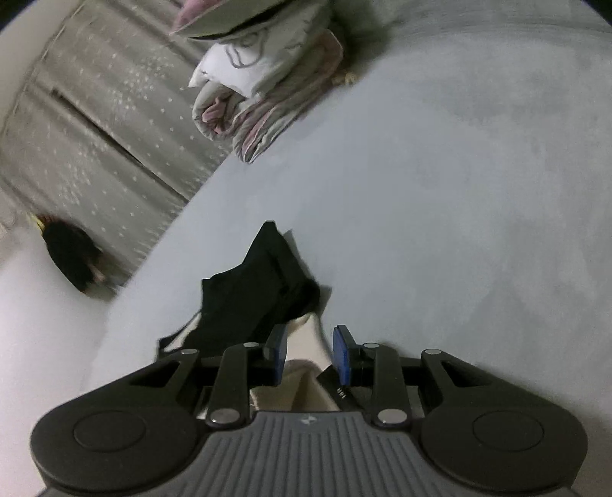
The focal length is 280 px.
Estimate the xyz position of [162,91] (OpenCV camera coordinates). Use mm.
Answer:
(-1171, -1396, 1769)

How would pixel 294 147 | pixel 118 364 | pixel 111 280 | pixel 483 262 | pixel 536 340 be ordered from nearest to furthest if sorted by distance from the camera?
pixel 536 340, pixel 483 262, pixel 294 147, pixel 118 364, pixel 111 280

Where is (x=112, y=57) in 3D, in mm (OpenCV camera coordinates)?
(-1610, -1711, 1443)

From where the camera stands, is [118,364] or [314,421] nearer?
[314,421]

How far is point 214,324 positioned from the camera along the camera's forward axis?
315 millimetres

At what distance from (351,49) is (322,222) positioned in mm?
667

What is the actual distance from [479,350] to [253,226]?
38.2cm

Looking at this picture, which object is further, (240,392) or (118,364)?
(118,364)

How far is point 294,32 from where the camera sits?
0.533m

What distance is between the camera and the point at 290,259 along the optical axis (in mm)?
288

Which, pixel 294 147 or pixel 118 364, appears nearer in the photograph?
pixel 294 147

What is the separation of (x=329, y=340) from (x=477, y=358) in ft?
0.358

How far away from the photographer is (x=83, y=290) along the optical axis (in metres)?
2.072

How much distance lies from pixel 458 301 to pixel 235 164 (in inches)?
37.12

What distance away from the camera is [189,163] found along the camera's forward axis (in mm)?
2137

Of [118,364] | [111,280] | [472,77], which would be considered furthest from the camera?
[111,280]

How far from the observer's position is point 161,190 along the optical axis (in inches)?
85.36

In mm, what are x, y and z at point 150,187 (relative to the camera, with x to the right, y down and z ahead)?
(-1355, -662, 2127)

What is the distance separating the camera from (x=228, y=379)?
74mm

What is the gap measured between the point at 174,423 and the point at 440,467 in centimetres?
5.5

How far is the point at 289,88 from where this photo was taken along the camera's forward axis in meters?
0.680

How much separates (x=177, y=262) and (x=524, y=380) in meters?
0.778

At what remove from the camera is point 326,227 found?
292mm
